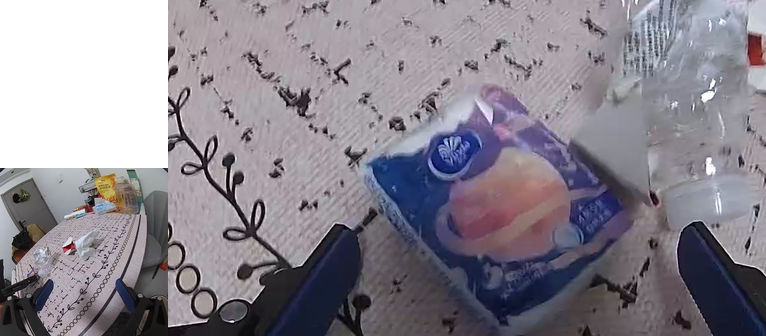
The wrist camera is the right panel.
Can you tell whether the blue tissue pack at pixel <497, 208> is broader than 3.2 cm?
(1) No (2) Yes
2
